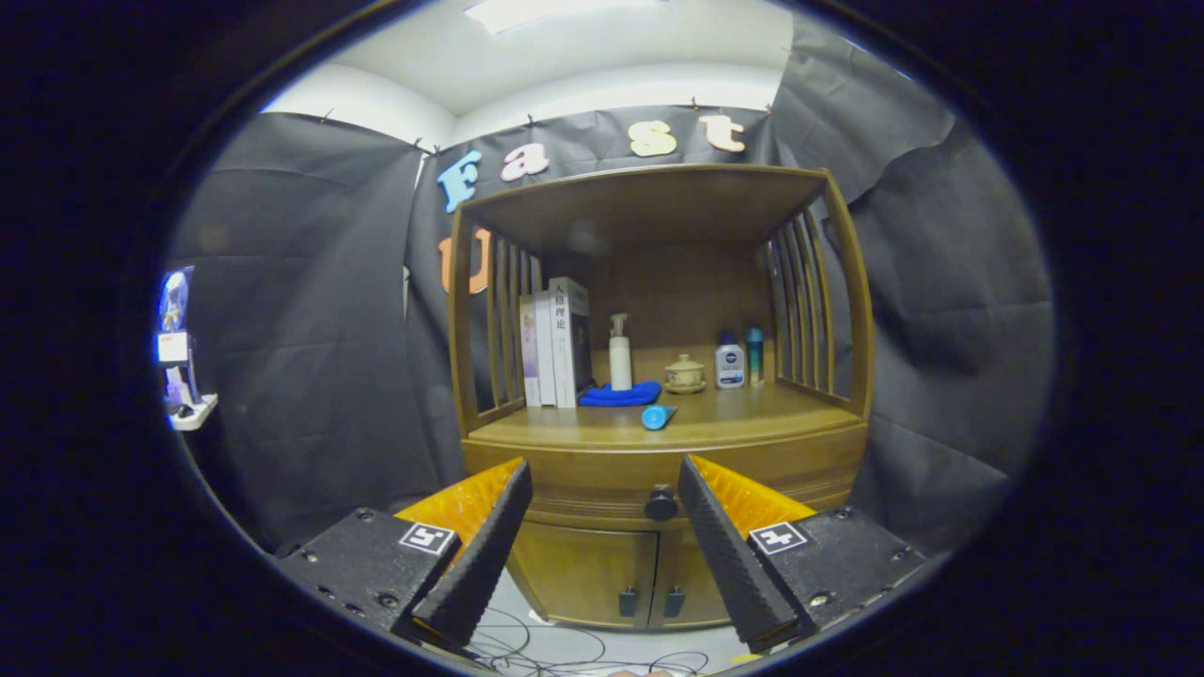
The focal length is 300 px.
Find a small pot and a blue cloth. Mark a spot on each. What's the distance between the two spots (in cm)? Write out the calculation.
Small pot: pixel (683, 369), depth ≈ 65.9 cm
Blue cloth: pixel (645, 391), depth ≈ 63.6 cm
Difference across the image ≈ 10.0 cm
Depth difference = 65.9 - 63.6 = 2.3 cm
Straight-line distance = √(difference across the image² + depth difference²) = √(10.0² + 2.3²) = 10.3 cm
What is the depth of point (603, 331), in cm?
76.5
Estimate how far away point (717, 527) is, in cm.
8.7
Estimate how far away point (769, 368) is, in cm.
68.6
